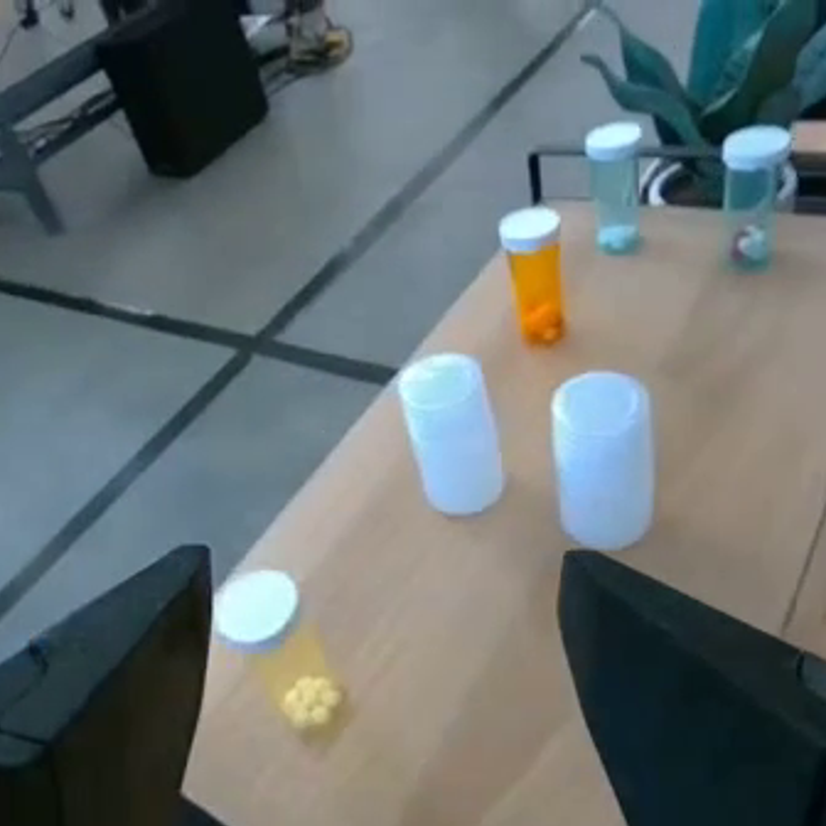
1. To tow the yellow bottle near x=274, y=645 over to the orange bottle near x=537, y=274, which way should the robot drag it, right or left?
right
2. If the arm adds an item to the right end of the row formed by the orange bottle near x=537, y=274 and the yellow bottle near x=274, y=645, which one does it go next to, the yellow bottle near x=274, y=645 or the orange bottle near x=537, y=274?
the orange bottle
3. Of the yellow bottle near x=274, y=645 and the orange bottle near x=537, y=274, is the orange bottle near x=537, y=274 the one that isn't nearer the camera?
yes
